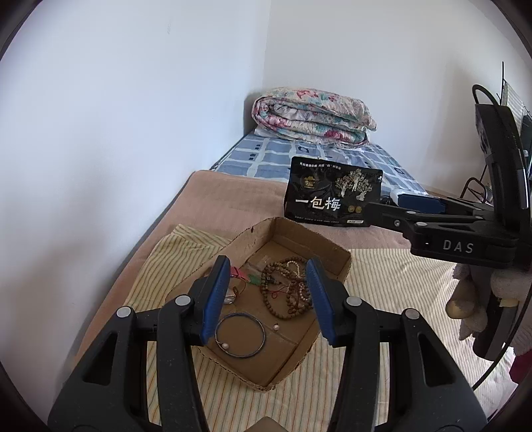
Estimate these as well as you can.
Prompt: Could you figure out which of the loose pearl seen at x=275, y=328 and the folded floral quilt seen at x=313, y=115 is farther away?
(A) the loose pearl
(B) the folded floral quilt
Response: (B)

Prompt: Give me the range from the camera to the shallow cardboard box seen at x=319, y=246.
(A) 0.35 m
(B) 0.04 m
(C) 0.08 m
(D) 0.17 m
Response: (A)

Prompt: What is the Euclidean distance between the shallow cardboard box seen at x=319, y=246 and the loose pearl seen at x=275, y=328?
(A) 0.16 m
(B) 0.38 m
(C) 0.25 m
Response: (A)

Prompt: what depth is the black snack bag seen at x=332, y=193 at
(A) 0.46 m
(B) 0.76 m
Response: (A)

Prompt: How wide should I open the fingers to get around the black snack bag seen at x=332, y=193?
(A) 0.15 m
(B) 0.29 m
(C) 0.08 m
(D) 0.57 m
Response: (A)

